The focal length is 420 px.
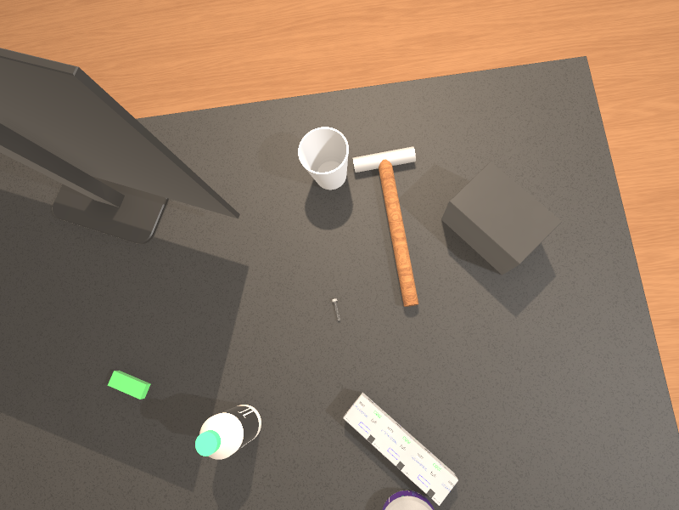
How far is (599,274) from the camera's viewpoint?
694 mm

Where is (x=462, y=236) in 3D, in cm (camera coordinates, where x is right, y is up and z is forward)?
(21.0, 3.1, 72.3)

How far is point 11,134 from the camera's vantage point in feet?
1.847

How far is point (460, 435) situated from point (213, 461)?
1.323 ft

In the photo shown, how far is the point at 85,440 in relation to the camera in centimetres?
72.6

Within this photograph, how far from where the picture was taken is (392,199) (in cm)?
73.2

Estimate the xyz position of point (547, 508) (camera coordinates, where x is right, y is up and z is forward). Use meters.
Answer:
(0.312, -0.379, 0.632)

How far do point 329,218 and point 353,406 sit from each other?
0.322 meters

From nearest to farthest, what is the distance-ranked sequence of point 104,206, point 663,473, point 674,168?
1. point 663,473
2. point 104,206
3. point 674,168

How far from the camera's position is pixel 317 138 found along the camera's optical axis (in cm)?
71.4

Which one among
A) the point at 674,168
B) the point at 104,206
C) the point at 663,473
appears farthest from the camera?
the point at 674,168

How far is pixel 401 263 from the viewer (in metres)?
0.708

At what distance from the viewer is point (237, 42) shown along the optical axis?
6.530 ft

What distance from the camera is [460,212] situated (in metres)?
0.645

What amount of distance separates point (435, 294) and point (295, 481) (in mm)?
378

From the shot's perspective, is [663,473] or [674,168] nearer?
[663,473]

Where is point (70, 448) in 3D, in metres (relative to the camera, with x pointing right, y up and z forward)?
(-0.463, -0.332, 0.725)

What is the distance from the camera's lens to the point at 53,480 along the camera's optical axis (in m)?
0.717

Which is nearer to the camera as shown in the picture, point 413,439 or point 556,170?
point 413,439

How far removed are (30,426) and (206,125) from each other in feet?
2.061

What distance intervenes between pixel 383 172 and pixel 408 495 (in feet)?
1.700

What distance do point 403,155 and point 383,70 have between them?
4.272 feet

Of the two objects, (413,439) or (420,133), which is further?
(420,133)
